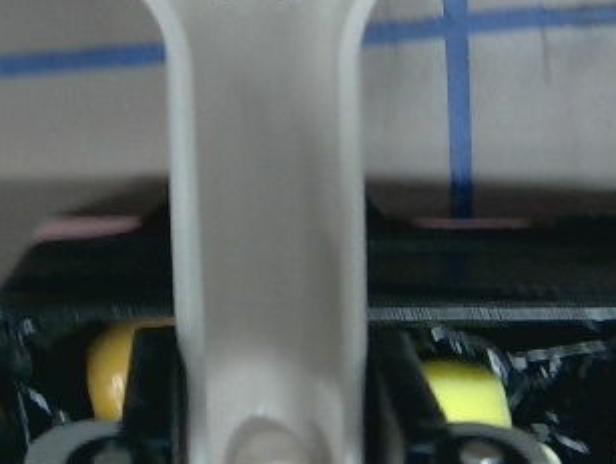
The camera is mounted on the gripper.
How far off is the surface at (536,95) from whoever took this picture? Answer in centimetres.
roughly 42.5 cm
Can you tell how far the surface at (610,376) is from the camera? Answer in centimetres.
roughly 43.3 cm
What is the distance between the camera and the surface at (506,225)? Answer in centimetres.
roughly 42.6 cm
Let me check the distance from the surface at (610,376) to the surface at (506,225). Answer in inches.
roughly 3.1 in
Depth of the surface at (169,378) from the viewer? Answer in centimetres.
roughly 13.8 cm
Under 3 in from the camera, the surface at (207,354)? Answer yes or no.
no
